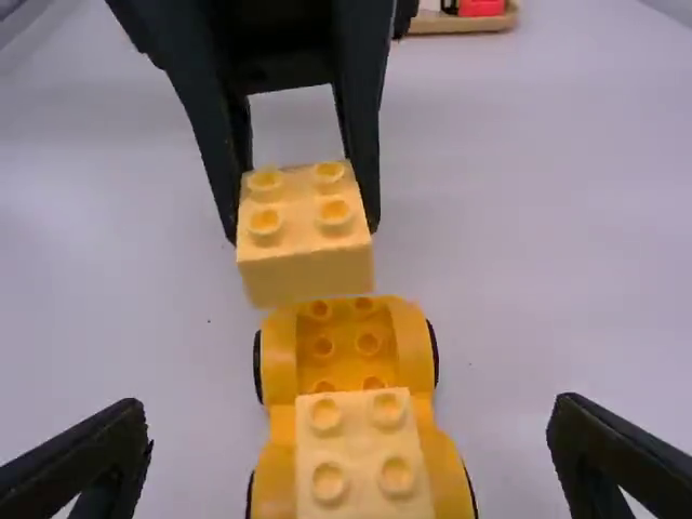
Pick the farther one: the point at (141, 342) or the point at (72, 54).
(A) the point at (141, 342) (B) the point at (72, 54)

B

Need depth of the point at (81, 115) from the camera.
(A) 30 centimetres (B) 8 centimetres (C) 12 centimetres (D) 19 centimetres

A

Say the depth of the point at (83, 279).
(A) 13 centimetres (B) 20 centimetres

B

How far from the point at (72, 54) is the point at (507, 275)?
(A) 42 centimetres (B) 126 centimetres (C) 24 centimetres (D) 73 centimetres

A

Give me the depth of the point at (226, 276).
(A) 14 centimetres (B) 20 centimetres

B

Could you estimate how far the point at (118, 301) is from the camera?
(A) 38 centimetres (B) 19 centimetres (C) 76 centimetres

B

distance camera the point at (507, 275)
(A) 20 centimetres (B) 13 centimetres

A

